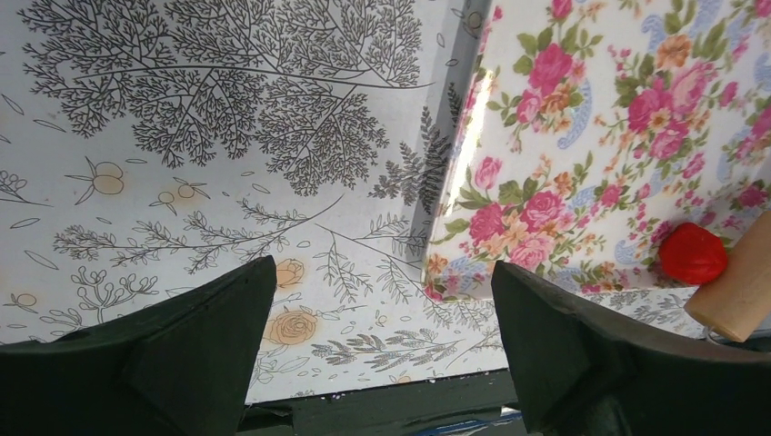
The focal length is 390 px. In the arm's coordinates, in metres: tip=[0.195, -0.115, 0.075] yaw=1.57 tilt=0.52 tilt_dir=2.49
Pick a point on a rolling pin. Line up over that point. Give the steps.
Rolling pin: at (729, 304)
Going straight down, the gripper lands at: (340, 202)
Error right in the picture ≈ 0.263 m
Error up in the picture ≈ -0.092 m
Picture right, in the arm's axes = (cos(yaw), sin(yaw)) = (cos(1.57), sin(1.57)) = (0.001, 1.000)
Picture up, in the arm's axes = (-sin(yaw), cos(yaw)) = (-1.000, 0.001)
Move = error right * picture right + error up * picture up = 0.263 * (0.001, 1.000) + (-0.092) * (-1.000, 0.001) = (0.092, 0.263) m
Target = tip + move = (0.195, -0.115) + (0.092, 0.263) = (0.287, 0.148) m
Length of the move = sqrt(0.092^2 + 0.263^2) = 0.279 m
Lined up before the move (within 0.02 m)? 0.279 >= 0.02, so no
